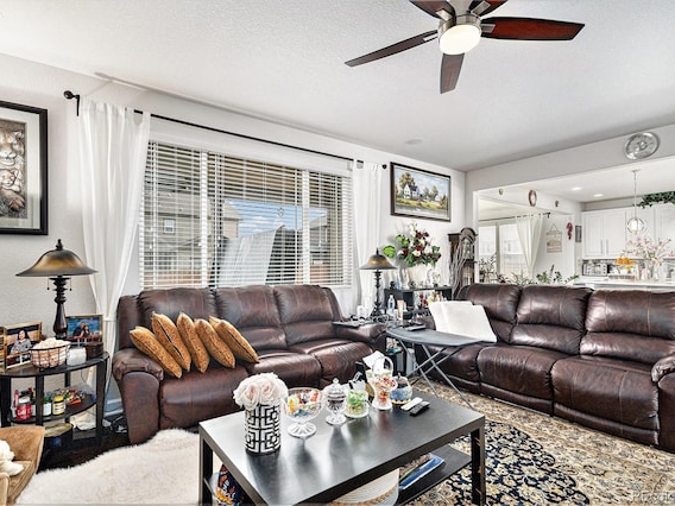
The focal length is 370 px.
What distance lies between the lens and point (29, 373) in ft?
6.79

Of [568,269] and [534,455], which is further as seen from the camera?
[568,269]

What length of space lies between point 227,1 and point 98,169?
165 centimetres

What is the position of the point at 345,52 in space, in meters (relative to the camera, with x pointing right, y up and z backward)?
(0.05, 1.39, -2.54)

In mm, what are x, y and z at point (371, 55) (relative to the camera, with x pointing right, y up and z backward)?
(190, 1124, -2082)

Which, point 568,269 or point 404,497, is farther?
point 568,269

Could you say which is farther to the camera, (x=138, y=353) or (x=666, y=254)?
(x=666, y=254)

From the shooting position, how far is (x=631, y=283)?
6.24m

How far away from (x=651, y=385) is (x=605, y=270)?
21.2ft

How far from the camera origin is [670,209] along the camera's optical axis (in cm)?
696

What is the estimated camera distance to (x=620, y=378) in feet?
8.81

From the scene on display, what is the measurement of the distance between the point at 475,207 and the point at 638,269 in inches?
147

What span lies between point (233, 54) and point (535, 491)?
327 centimetres

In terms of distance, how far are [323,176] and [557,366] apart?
297 cm

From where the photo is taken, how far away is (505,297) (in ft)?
13.3

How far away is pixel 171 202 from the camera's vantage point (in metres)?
3.23

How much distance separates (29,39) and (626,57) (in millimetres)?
4031

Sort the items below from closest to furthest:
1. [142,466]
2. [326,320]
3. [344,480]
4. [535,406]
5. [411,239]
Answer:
[344,480] → [142,466] → [535,406] → [326,320] → [411,239]

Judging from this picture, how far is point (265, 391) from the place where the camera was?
150cm

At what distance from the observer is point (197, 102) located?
3.33m

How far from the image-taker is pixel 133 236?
295 centimetres

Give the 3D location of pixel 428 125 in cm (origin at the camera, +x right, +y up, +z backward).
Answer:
(95, 134, -387)

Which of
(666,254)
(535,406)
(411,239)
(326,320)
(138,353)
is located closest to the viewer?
(138,353)
